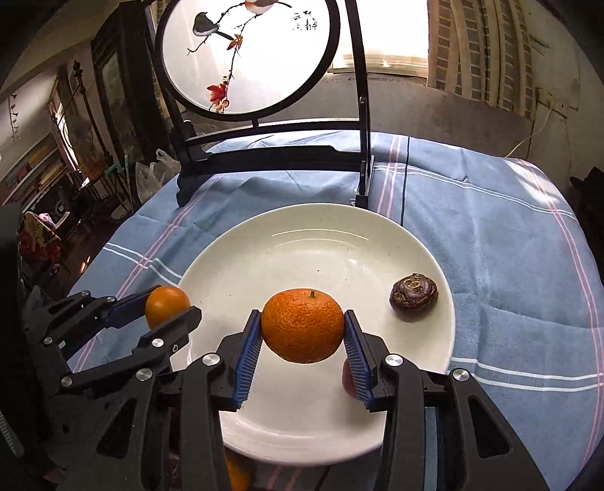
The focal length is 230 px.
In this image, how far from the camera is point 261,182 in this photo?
39.0cm

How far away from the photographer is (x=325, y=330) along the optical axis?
0.105m

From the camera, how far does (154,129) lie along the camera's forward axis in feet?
3.570

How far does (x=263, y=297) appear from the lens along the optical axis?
0.228 m

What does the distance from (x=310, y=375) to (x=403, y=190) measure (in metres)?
0.290

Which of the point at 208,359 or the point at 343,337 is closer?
the point at 208,359

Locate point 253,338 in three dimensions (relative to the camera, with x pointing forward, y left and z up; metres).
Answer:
(0.096, 0.022, -0.036)

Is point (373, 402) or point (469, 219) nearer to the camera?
point (373, 402)

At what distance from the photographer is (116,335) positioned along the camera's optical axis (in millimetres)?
207

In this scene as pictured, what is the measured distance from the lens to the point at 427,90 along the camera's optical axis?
0.639 m

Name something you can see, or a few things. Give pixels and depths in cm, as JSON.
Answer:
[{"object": "plate", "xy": [427, 363], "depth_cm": 14.3}, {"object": "mandarin", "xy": [302, 326], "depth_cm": 10.4}]

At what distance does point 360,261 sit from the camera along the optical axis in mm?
236

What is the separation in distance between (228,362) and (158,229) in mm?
374

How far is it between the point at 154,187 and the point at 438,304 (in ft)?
4.306

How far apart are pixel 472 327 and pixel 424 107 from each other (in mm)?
917

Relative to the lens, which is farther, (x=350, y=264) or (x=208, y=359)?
(x=350, y=264)

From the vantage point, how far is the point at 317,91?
82.7cm

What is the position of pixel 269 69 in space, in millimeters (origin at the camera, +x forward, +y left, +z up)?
(248, 48, 266)
